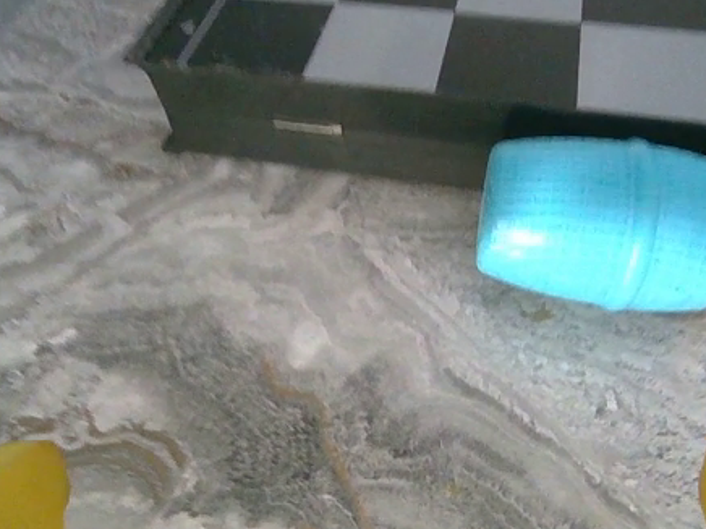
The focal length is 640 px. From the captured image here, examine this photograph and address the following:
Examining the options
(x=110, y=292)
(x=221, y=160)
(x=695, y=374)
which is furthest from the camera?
(x=221, y=160)

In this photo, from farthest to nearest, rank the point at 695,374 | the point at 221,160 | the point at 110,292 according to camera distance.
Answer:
the point at 221,160, the point at 110,292, the point at 695,374

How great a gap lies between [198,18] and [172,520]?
15.5 centimetres

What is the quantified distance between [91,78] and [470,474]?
0.711 feet

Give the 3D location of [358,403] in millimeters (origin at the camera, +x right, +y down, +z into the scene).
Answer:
(2, 37, 172)

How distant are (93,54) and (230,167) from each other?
102 millimetres

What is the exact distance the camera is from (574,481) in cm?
15.5

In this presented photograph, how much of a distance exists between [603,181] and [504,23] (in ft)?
0.24

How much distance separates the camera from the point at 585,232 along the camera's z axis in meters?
0.15

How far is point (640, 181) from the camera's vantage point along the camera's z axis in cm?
15.1

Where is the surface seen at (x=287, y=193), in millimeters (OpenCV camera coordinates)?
(-22, -24, 216)

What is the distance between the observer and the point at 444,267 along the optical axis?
0.19 m

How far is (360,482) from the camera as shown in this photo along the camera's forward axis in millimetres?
160

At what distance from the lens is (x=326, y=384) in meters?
0.18

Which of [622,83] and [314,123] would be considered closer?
[622,83]

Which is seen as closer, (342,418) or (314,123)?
(342,418)

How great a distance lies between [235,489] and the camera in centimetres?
16.1

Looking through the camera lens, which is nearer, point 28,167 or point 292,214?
point 292,214

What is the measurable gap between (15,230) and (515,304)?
16.8 cm

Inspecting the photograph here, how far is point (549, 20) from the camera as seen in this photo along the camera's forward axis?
0.20 metres

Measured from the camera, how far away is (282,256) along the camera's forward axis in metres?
0.20

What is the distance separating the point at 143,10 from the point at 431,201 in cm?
17.6

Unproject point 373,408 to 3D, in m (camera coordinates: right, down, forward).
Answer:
(0.005, 0.038, 0.171)
